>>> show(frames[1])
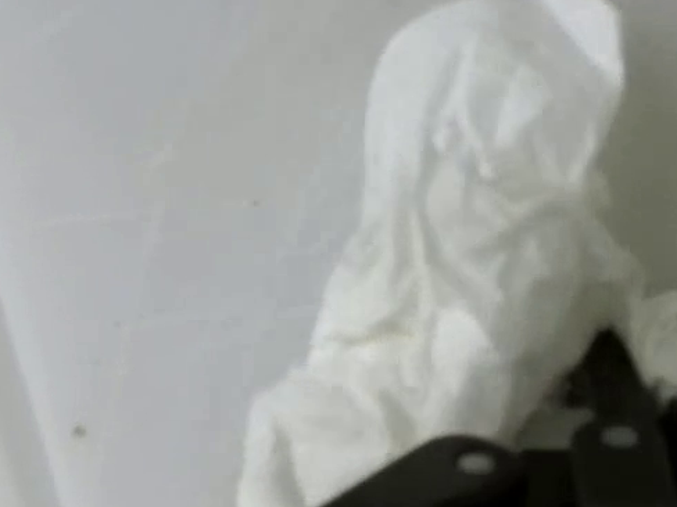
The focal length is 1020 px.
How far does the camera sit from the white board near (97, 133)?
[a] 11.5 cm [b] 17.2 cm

b

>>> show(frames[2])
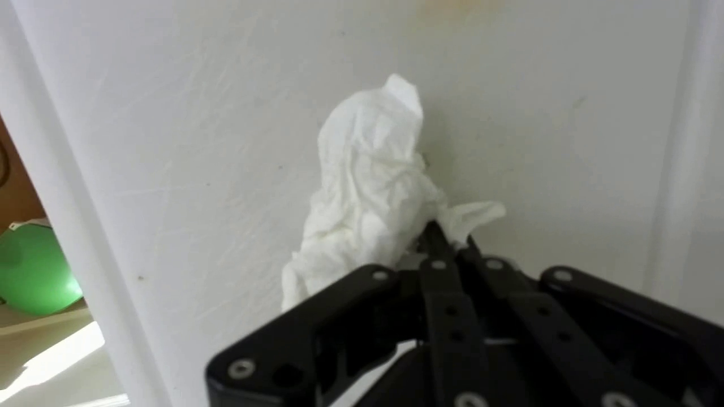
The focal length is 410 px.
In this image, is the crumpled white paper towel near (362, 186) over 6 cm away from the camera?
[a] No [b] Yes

b

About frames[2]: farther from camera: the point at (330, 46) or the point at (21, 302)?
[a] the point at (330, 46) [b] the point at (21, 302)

b

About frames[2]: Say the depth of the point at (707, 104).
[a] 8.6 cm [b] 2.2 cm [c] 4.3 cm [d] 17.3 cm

d

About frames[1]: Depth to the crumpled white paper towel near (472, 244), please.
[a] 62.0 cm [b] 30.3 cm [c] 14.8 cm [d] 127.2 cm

c

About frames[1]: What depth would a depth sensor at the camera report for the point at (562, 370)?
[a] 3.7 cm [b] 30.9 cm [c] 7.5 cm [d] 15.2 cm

d

